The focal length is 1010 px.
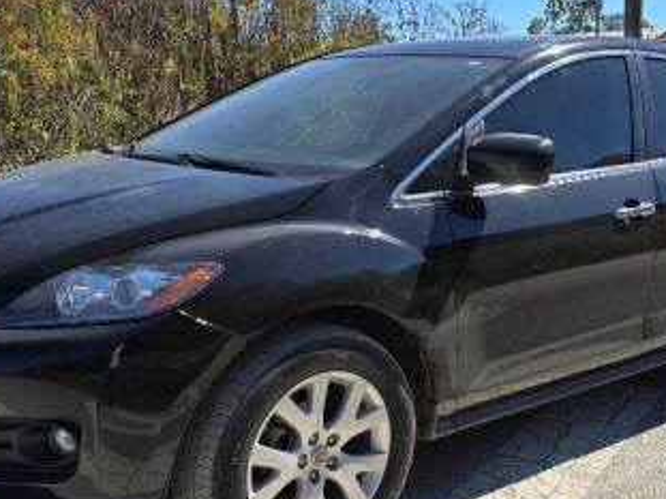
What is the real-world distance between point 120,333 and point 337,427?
731mm

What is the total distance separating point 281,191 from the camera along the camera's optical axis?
125 inches

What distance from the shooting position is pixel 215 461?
282 cm

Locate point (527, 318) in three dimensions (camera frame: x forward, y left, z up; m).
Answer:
(3.53, -0.69, -0.24)

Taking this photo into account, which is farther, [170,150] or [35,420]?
[170,150]

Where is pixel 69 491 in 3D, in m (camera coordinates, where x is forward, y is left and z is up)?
(2.74, 0.69, -0.64)

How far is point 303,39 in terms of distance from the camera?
1095 centimetres

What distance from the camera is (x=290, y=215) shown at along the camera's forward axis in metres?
3.09

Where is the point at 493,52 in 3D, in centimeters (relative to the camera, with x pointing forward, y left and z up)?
(390, -62, 76)

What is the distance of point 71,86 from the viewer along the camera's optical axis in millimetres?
8729

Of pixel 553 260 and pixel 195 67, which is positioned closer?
pixel 553 260

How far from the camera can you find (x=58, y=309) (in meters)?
2.76

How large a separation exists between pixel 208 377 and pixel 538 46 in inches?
77.6

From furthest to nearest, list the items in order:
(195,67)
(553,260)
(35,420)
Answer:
(195,67) → (553,260) → (35,420)

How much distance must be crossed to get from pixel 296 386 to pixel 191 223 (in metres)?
0.56

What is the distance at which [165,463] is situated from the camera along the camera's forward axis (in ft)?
9.14

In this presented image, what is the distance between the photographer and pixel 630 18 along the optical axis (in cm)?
1320

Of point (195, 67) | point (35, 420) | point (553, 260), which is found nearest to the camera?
point (35, 420)

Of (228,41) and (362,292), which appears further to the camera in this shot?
(228,41)

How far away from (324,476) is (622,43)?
2.30m

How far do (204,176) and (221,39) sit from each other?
7.46 meters

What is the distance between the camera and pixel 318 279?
9.72ft

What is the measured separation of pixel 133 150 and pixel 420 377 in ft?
5.17
